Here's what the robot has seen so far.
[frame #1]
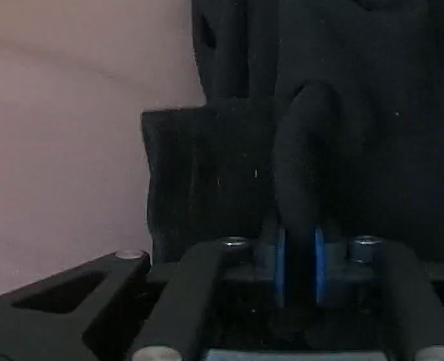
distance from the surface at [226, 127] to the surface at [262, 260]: 6.3 cm
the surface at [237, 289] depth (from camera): 10.6 cm
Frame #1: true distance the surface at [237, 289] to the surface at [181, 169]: 6.8 cm
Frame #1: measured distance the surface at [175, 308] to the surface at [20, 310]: 2.8 cm
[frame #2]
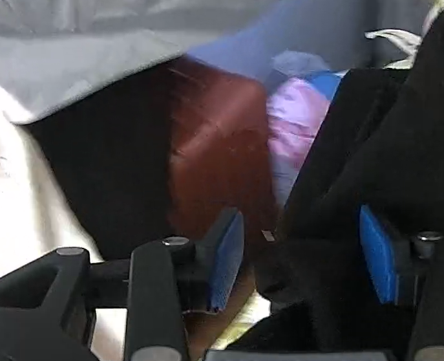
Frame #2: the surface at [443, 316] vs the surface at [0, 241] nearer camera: the surface at [443, 316]
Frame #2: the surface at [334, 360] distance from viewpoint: 6.7 cm
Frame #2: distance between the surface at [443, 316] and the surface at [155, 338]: 4.8 cm
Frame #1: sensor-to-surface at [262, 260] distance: 11.3 cm
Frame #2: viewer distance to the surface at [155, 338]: 7.5 cm
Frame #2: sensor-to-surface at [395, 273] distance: 10.1 cm
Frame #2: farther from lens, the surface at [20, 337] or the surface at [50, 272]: the surface at [50, 272]
